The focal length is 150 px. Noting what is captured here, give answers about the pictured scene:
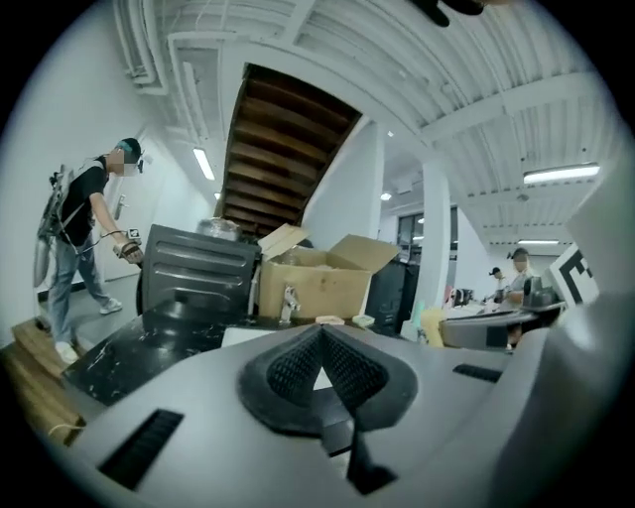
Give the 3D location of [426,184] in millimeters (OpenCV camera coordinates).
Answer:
(1288, -826, 1471)

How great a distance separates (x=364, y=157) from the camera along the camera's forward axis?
1.297 meters

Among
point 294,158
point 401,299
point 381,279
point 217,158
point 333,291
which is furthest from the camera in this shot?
point 217,158

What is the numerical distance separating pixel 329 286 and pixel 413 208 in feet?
10.659

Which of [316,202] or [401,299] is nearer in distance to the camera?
[401,299]

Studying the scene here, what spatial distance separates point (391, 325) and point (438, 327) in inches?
59.86

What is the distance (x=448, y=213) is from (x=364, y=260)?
134.3 cm

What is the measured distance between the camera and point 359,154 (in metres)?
1.375

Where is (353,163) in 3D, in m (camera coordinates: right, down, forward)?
(0.381, -0.968, 1.450)

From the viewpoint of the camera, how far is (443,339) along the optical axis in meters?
0.115

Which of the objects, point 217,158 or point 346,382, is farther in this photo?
point 217,158

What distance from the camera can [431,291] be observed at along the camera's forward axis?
4.151 ft

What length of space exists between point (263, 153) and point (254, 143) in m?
0.159

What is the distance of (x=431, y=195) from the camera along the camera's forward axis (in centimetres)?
140.6

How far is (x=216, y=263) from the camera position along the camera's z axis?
0.593 m

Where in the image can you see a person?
(84,237)

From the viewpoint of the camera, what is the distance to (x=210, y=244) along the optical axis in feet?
1.884

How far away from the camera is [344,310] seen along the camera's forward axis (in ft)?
2.385
